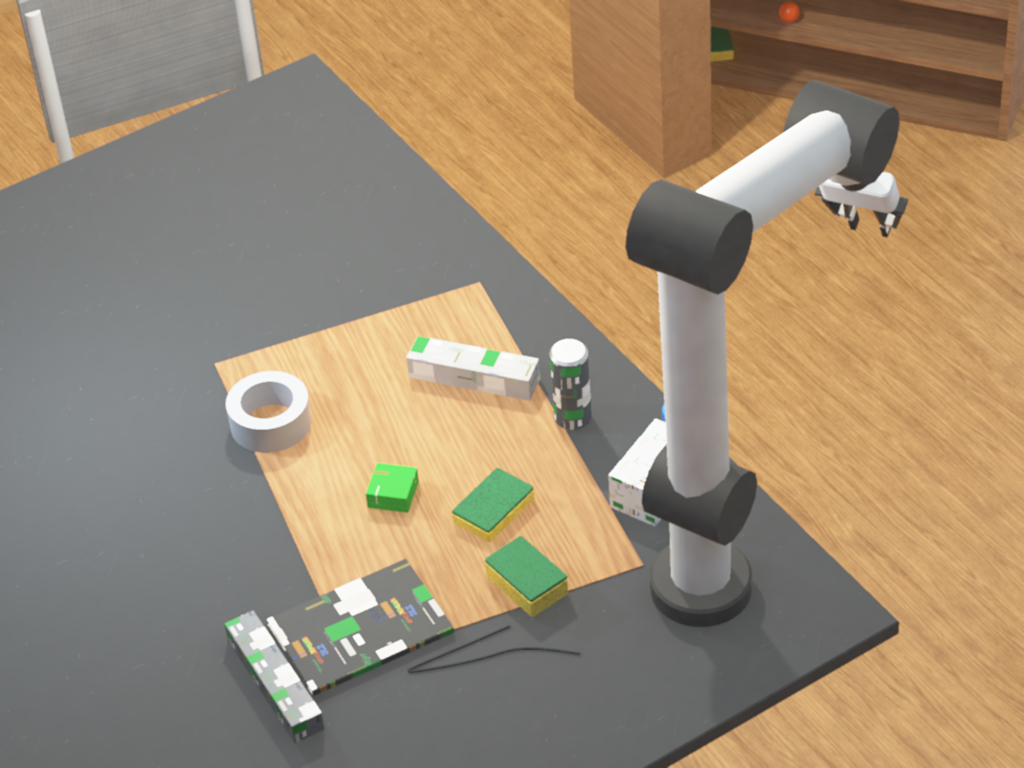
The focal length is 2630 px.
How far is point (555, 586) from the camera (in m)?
3.46
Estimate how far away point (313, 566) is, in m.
3.55
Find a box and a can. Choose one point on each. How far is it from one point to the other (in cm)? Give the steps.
Box: at (392, 487), depth ≈ 360.7 cm
Can: at (570, 384), depth ≈ 363.6 cm
Gap in the image plane ≈ 28.3 cm
Depth gap = 363.6 − 360.7 = 2.9 cm
Straight-line distance = √(gap in the image plane² + depth gap²) = √(28.3² + 2.9²) = 28.4 cm
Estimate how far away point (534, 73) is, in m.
5.79
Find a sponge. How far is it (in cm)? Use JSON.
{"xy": [493, 504], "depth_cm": 357.8}
